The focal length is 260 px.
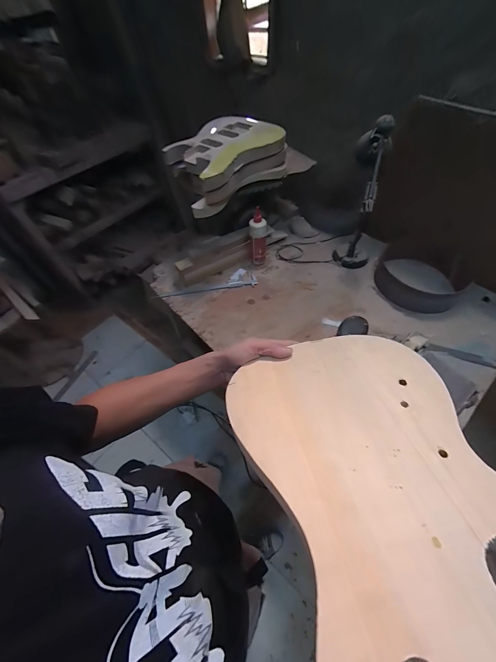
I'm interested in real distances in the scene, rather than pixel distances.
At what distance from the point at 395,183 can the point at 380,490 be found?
103.8 cm

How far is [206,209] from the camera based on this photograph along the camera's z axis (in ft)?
2.798

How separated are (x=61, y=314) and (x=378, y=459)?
2.114m

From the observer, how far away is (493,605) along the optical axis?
19.9 cm

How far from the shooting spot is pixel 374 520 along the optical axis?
0.816ft

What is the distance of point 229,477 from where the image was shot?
121.7 cm

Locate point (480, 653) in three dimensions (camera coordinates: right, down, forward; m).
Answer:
(0.164, 0.227, 0.184)

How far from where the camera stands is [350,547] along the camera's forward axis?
0.776 feet

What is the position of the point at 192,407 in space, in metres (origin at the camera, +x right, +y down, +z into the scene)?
(-0.303, 0.421, 1.435)

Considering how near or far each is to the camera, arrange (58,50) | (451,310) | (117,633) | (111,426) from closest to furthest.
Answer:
(117,633) < (111,426) < (451,310) < (58,50)

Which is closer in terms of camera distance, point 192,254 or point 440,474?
point 440,474

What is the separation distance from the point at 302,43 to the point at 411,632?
5.144 ft

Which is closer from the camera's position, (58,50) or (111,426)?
(111,426)

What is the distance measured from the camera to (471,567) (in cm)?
21.6

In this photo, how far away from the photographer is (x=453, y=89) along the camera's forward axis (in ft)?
2.654

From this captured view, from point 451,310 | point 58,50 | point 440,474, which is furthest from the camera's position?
point 58,50

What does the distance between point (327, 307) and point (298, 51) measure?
1.034 metres

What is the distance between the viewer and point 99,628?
176 mm

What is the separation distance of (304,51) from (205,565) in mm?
1592

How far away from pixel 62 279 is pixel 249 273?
4.373ft

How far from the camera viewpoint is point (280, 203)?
1.332 metres

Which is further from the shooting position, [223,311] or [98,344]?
[98,344]

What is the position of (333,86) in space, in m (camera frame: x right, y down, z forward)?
(0.355, -1.013, 1.081)
